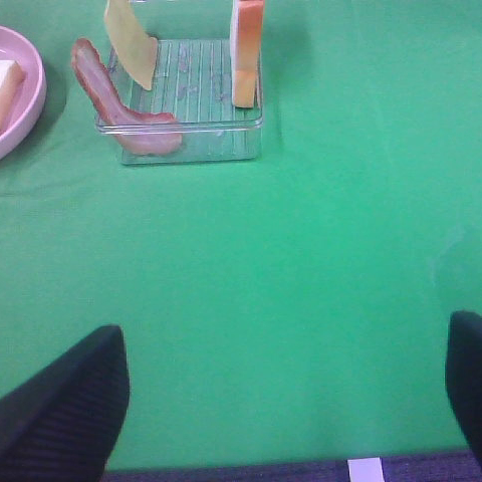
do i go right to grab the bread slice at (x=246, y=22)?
Nope
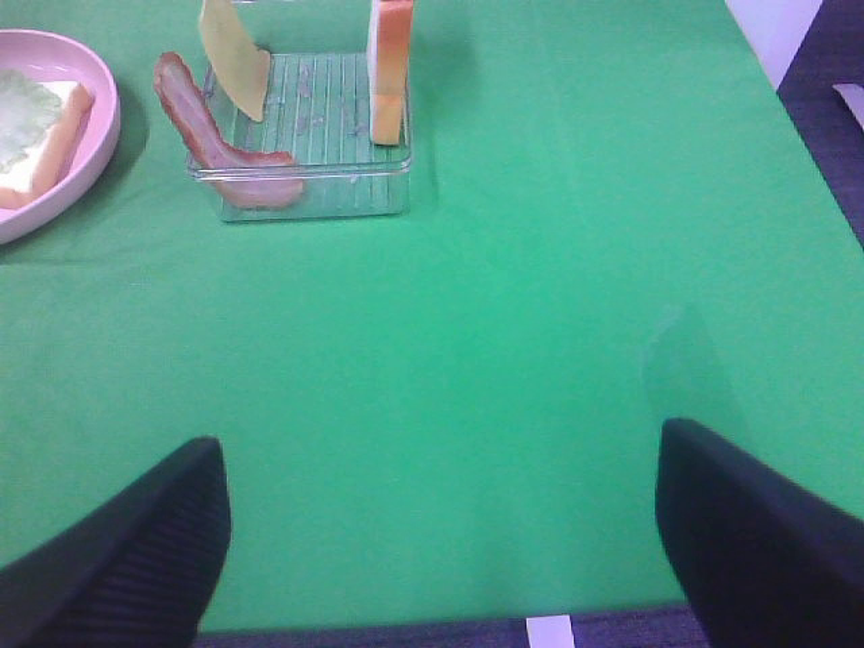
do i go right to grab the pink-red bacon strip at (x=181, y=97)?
Nope
